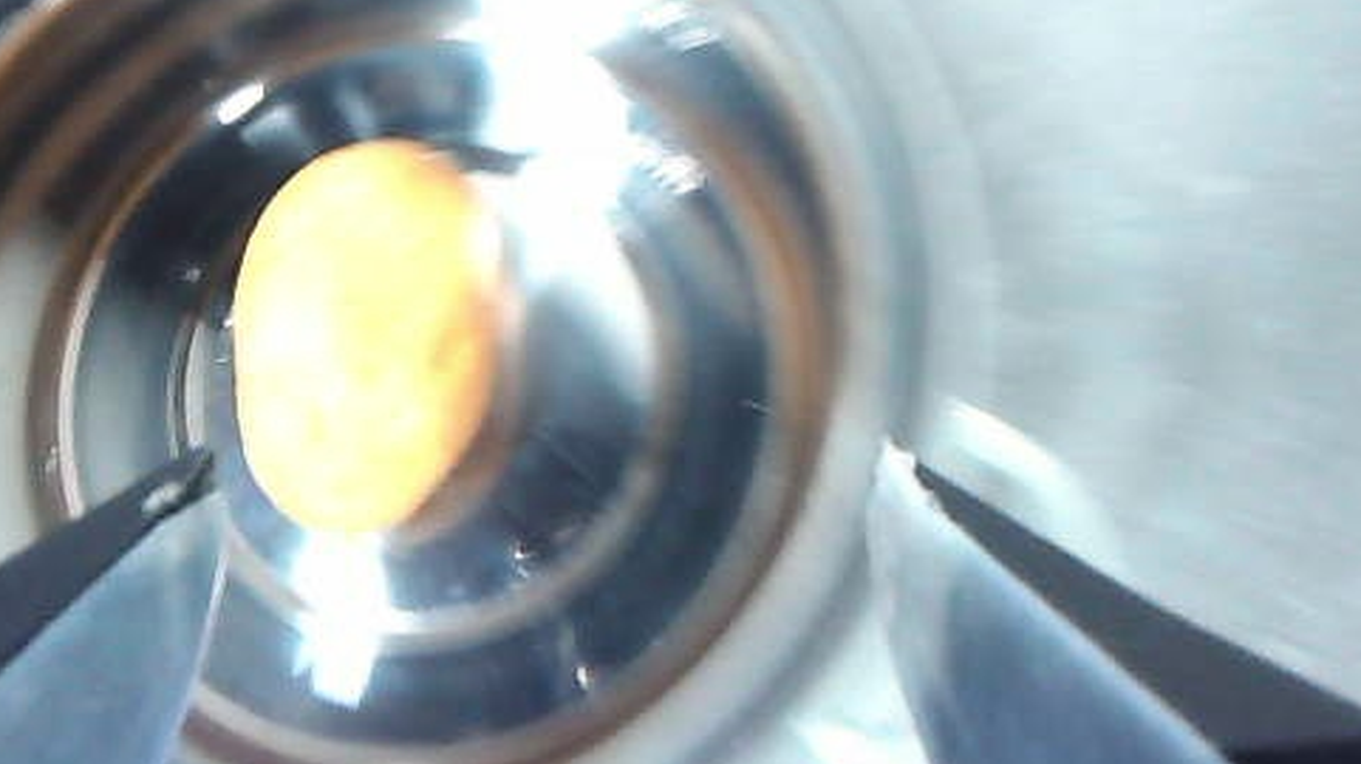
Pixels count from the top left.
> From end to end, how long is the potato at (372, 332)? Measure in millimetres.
86
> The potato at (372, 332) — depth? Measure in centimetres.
26.6
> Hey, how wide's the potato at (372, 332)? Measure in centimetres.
5.9
